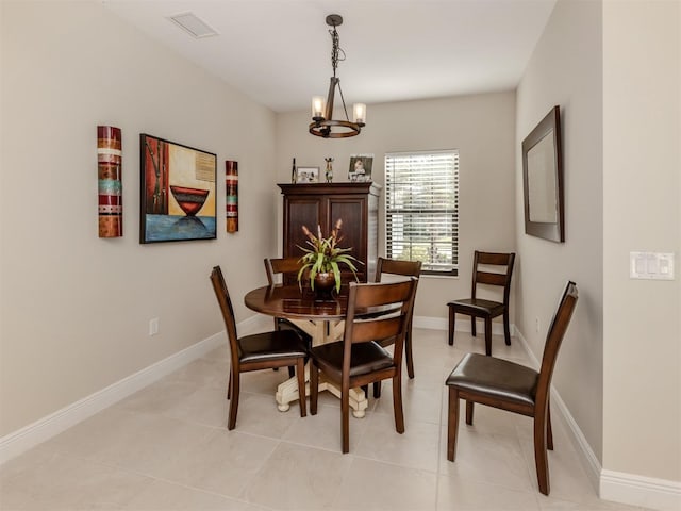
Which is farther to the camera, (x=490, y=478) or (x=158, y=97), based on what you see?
(x=158, y=97)

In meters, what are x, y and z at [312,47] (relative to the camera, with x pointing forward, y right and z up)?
(3.10, -0.23, 1.71)

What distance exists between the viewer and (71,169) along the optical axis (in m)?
2.35

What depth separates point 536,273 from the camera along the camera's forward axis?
10.3 feet

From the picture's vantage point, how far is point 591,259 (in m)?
1.84

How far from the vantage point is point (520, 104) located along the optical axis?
379 cm

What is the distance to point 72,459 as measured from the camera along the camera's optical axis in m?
2.04

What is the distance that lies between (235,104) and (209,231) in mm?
1471

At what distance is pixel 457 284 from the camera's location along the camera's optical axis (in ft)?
14.5

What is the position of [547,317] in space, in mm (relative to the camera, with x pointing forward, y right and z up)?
(2799, 1535, -462)

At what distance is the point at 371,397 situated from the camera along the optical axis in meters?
2.74

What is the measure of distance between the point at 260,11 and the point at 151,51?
3.32 ft

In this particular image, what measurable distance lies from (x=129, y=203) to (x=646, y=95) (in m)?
3.11

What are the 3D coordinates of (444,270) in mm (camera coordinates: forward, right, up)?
(4473, 1230, -183)

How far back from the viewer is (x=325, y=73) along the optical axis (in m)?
3.65

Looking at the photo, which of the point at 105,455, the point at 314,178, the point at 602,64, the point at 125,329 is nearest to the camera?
the point at 602,64

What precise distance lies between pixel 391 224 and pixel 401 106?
1.39 m

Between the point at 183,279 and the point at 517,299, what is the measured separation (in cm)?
342

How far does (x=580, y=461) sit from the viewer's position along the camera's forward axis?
196 cm

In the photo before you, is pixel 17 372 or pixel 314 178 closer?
pixel 17 372

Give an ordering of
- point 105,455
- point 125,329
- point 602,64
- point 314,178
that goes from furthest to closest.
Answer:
point 314,178 > point 125,329 > point 105,455 > point 602,64

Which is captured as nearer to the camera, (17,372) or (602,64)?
(602,64)

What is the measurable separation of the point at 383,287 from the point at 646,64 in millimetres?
1505
